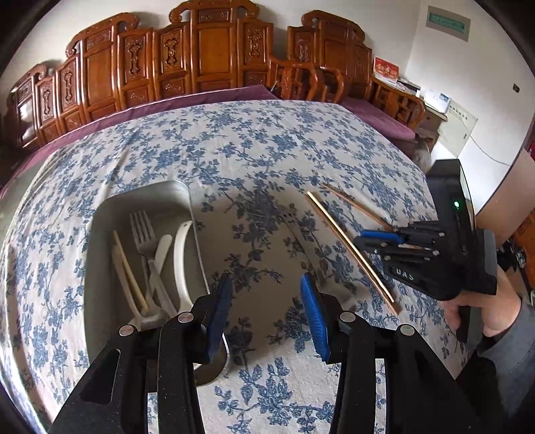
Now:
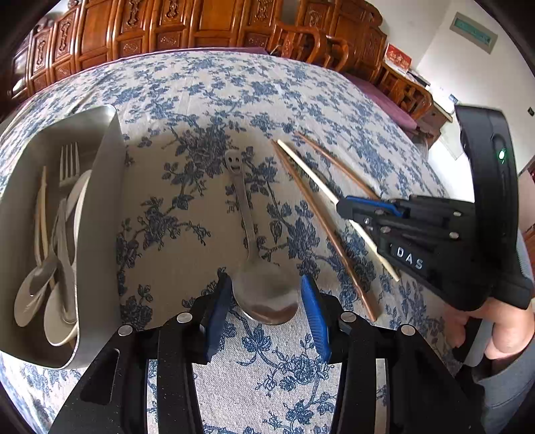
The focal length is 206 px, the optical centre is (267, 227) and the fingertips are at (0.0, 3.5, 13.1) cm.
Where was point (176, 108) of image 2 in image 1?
[220, 172]
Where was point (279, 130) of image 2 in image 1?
[308, 184]
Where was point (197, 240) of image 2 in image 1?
[274, 281]
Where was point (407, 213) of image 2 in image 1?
[406, 238]
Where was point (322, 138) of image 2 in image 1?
[341, 184]
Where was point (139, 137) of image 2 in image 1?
[199, 202]
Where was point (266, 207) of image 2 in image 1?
[314, 250]
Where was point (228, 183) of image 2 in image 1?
[285, 236]
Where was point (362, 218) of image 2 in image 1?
[372, 250]
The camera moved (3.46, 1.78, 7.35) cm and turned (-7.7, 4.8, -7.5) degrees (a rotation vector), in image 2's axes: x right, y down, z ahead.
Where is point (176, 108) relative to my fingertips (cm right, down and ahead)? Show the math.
In image 1: (220, 172)
Lens distortion: too large to triangulate
Depth by eye ≈ 21.7 cm
Right of the camera ≈ -11.9 cm
Down from the camera ≈ -15.6 cm
Offset = (right, down, depth) - fingertips = (-11.9, -15.6, 21.7) - (0.0, 3.5, 13.1) = (-11.9, -19.1, 8.6) cm
Between the fingers? no
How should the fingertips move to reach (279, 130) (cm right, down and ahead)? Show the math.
In image 1: (308, 184)
Lens distortion: too large to triangulate
Depth by eye ≈ 23.5 cm
Right of the camera ≈ 1.5 cm
Down from the camera ≈ -12.0 cm
Offset = (right, down, depth) - fingertips = (1.5, -12.0, 23.5) - (0.0, 3.5, 13.1) = (1.5, -15.5, 10.4) cm
Between the fingers? no
